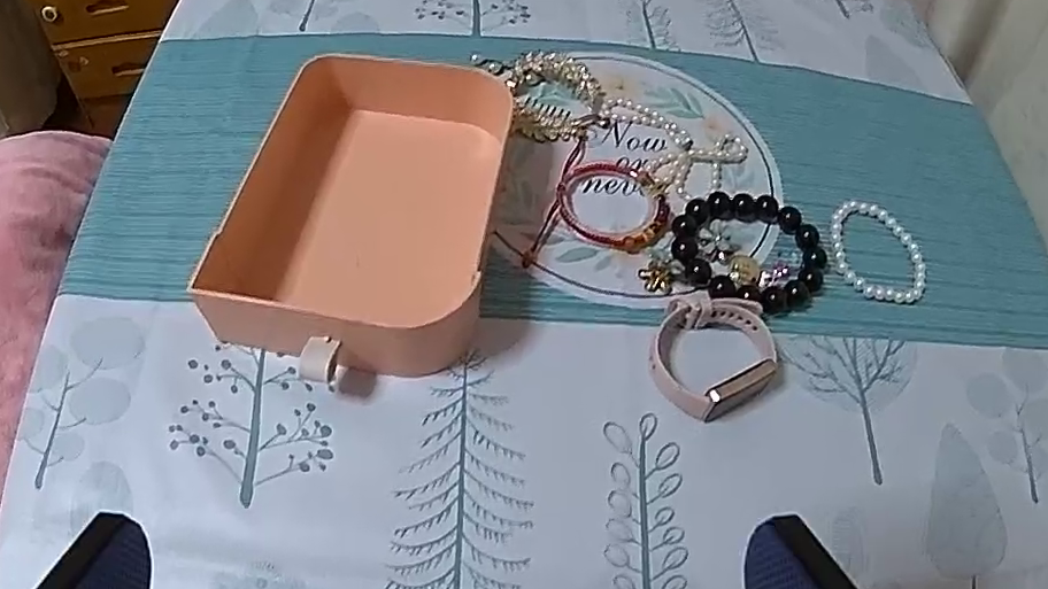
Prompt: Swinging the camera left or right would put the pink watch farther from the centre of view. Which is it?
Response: left

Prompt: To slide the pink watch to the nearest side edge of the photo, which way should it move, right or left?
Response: right

